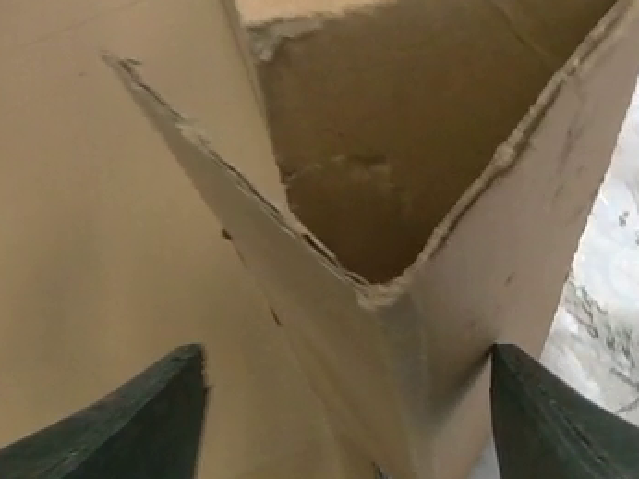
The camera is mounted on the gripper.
Hey, is the cardboard located at [8, 246] within 300 millimetres of your fingertips right now?

Yes.

